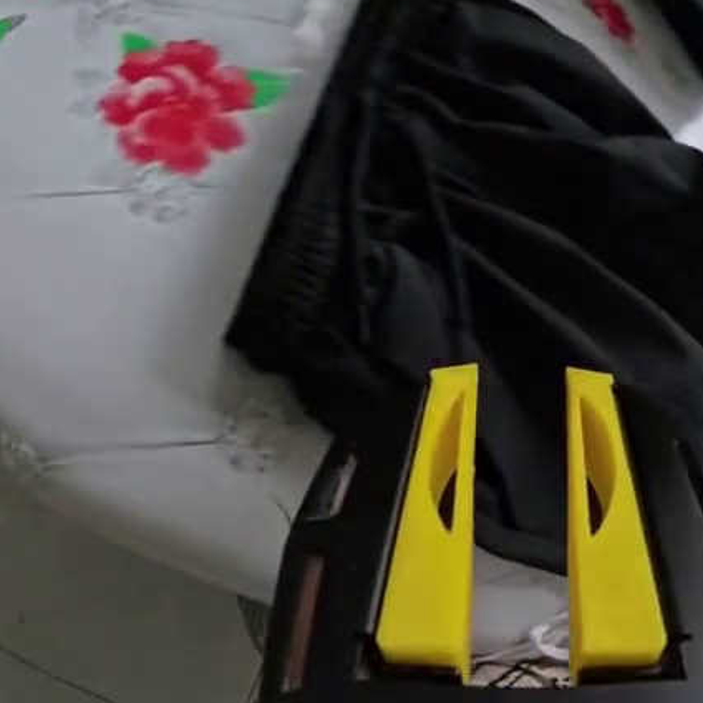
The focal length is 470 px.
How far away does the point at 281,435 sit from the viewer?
0.809 feet

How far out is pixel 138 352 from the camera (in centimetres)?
23.1

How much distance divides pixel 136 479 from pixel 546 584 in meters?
0.27

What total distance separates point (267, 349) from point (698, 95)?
687 mm

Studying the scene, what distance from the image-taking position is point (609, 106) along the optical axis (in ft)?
1.01

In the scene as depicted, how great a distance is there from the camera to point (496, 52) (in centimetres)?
27.4

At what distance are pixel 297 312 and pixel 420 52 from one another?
0.623ft

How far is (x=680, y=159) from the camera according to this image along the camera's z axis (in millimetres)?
268

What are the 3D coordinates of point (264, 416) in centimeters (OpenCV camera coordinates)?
(-4.5, 3.2, 24.5)

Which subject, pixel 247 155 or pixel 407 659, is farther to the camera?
pixel 247 155

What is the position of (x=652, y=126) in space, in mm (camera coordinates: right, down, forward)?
(239, -201, 316)

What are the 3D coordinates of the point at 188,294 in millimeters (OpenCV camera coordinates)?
(-84, -28, 242)

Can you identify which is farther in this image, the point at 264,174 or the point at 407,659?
the point at 264,174

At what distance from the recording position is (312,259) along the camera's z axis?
0.22 meters

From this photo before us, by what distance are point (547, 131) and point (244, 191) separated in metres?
0.19

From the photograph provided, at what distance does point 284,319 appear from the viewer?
0.22 meters

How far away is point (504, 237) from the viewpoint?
0.26 meters

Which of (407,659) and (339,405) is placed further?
(339,405)

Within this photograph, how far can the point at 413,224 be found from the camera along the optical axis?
0.816ft

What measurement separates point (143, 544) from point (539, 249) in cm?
26.8
